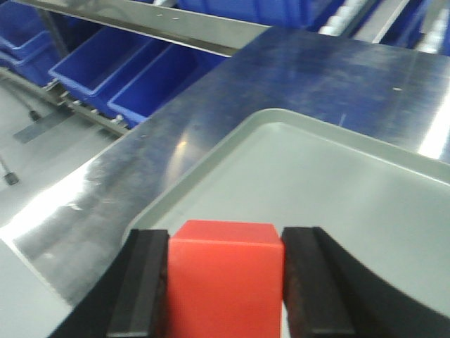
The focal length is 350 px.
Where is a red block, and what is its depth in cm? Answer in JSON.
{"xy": [226, 286], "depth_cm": 9.5}
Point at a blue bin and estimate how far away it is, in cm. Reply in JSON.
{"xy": [180, 66], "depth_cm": 118.6}
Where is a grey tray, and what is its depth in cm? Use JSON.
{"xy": [288, 169], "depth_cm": 37.3}
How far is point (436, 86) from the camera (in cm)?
42.4
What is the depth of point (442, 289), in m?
0.26
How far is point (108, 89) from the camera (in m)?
1.22
